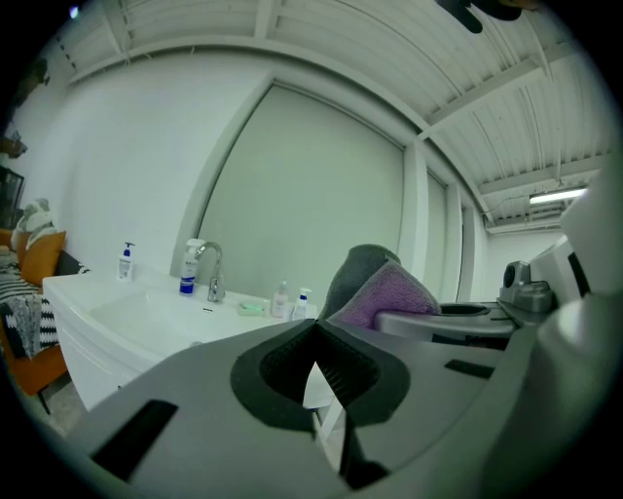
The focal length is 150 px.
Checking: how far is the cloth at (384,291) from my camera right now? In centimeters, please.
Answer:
12.0 centimeters
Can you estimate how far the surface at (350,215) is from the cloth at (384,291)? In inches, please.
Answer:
41.3 inches
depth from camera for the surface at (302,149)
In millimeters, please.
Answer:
976 millimeters
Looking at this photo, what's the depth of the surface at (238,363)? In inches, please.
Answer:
1.8 inches
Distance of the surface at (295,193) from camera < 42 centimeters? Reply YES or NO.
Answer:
NO
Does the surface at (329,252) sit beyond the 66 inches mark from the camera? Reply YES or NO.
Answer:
NO
